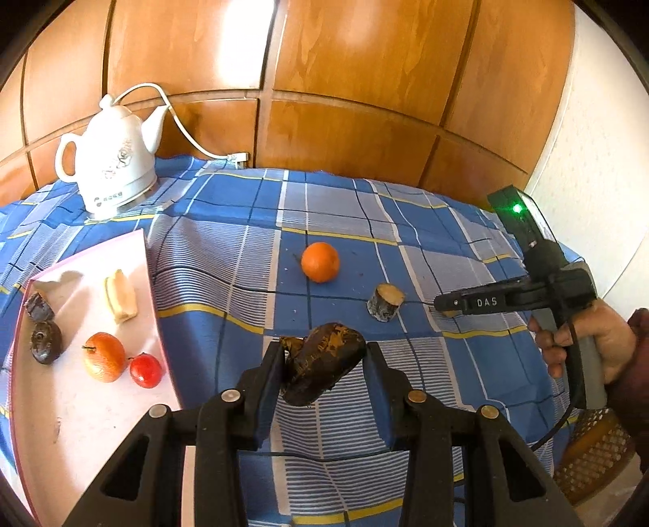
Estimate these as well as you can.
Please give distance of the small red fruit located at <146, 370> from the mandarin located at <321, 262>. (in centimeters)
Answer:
Around 18.5 cm.
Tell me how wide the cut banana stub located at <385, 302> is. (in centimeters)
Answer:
Around 2.9 cm.
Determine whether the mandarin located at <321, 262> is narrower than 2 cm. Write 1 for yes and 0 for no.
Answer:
0
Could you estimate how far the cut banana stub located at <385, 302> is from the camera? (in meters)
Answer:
Around 0.233 m.
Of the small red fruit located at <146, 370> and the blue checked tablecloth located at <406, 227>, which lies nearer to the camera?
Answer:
The small red fruit.
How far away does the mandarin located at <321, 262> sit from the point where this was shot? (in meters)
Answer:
Around 0.247 m.
